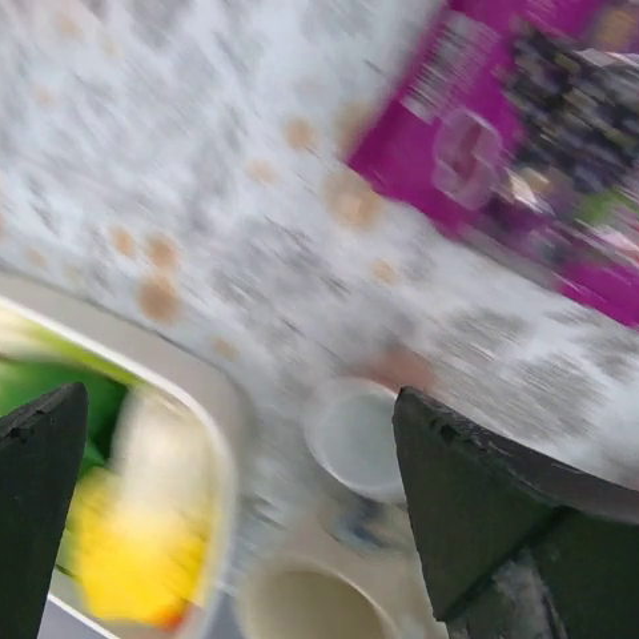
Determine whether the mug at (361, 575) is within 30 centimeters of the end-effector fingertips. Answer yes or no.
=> yes
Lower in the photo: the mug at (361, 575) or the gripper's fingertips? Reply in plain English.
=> In the photo, the mug at (361, 575) appears lower than the gripper's fingertips.
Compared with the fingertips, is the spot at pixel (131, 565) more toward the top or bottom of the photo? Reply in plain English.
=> The spot at pixel (131, 565) is closer to the bottom edge than the fingertips.
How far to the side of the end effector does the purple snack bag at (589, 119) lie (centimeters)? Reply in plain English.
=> Laterally, the purple snack bag at (589, 119) lies away from the gripper tips by 14.7 centimeters to the right.
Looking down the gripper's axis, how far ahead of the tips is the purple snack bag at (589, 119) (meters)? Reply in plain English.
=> Looking down the gripper's axis, the fingertips are behind the purple snack bag at (589, 119) by 0.139 meters.
